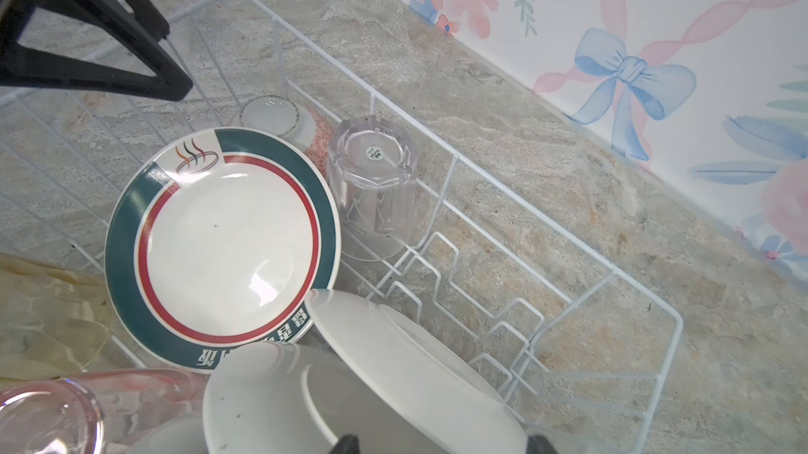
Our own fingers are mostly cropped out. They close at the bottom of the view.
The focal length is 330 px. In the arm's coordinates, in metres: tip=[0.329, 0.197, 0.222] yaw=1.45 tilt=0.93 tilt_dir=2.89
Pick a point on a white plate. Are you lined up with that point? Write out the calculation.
White plate: at (420, 378)
Going straight down, the gripper lands at: (396, 443)
Offset right in the picture ≈ 0.001 m
Offset up in the picture ≈ 0.027 m
Picture right, in the arm's axes = (cos(yaw), sin(yaw)) = (cos(1.45), sin(1.45)) = (0.121, 0.993)
Picture up, in the arm's axes = (-sin(yaw), cos(yaw)) = (-0.993, 0.121)
Move = offset right * picture right + offset up * picture up = 0.001 * (0.121, 0.993) + 0.027 * (-0.993, 0.121) = (-0.027, 0.004) m
Goal = tip + move = (0.329, 0.197) + (-0.027, 0.004) = (0.302, 0.201) m
Length of the move = sqrt((-0.027)^2 + 0.004^2) = 0.027 m
Lined up (within 0.02 m)? 0.027 >= 0.02, so no
